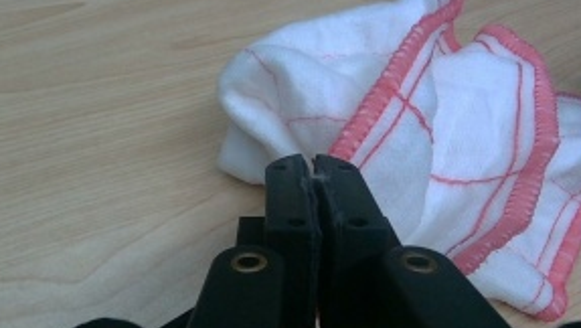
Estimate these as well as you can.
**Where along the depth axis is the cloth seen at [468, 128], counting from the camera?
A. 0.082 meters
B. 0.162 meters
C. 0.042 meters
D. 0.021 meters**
B

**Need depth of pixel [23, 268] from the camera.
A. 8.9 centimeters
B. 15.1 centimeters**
B

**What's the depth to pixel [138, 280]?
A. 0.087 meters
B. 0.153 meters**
B

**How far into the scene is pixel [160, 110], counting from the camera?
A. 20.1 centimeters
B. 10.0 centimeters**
A

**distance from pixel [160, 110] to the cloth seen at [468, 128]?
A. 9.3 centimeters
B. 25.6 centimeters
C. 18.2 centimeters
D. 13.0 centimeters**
D

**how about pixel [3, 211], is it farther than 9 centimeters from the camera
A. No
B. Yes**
B

